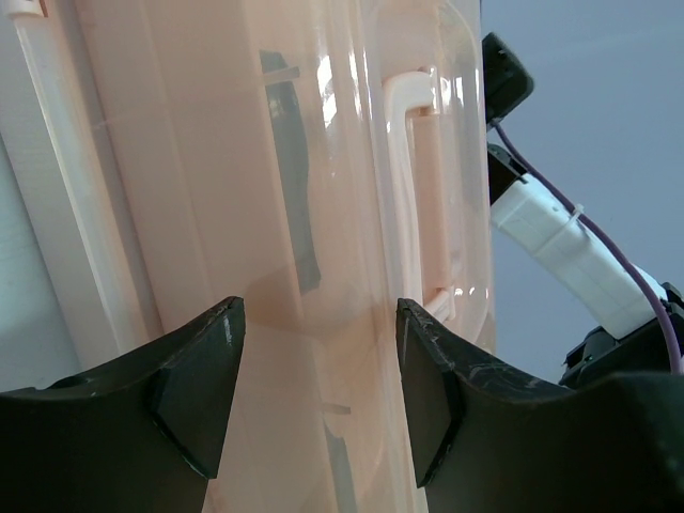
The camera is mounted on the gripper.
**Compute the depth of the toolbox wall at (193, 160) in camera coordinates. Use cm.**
Somewhere near 15.8cm.

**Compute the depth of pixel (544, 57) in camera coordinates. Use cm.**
Somewhere near 59.3cm.

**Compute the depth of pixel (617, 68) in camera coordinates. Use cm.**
Somewhere near 55.7cm.

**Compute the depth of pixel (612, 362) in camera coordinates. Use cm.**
Somewhere near 39.6cm.

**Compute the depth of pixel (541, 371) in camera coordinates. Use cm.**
Somewhere near 76.7cm.

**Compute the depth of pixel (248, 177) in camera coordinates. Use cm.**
Somewhere near 14.5cm.

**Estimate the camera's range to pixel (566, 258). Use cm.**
I'd estimate 41.2cm.

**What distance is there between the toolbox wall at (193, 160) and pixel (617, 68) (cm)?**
That's roughly 62.9cm.

